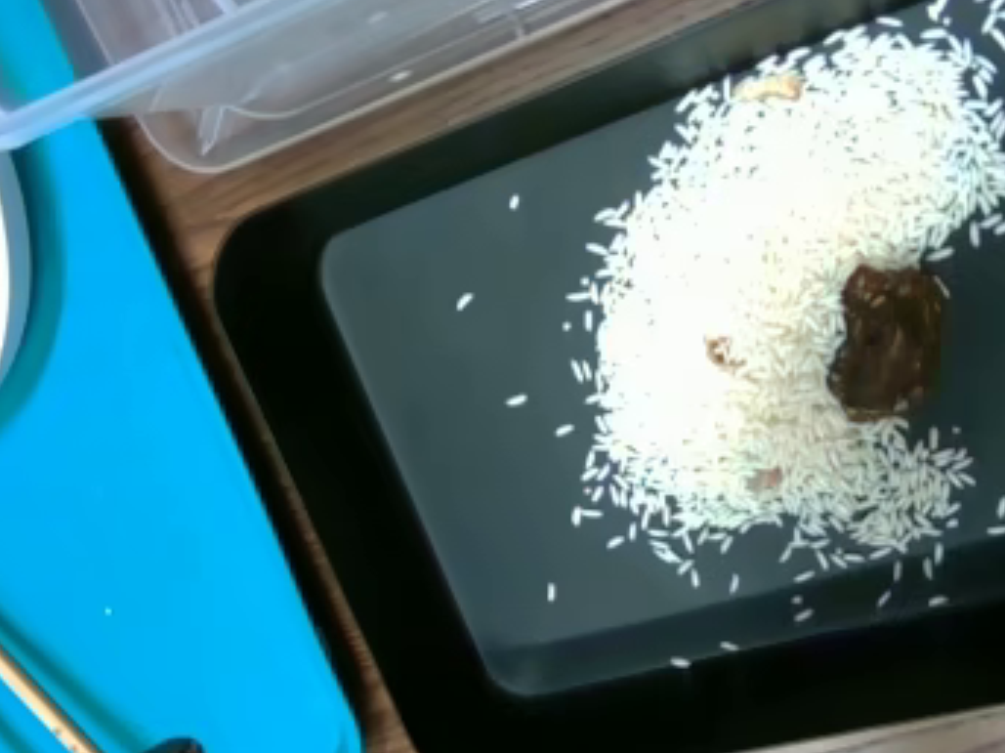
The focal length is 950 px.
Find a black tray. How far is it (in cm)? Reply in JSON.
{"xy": [549, 698], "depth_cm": 32.4}
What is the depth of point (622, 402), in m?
0.287
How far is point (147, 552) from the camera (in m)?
0.342
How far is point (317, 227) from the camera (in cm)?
28.4
